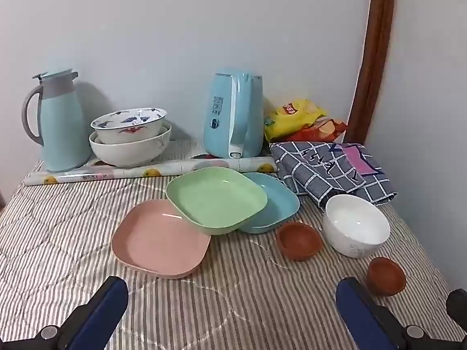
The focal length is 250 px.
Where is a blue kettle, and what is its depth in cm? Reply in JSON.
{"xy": [233, 133], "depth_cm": 48.8}
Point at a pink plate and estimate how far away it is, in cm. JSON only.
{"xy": [154, 241], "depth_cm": 37.1}
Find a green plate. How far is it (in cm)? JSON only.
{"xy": [217, 199], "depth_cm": 41.6}
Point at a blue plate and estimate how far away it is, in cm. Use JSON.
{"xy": [282, 205], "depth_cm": 45.4}
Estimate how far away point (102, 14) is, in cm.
40.8
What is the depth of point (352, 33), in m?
0.55
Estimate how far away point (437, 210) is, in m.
0.47
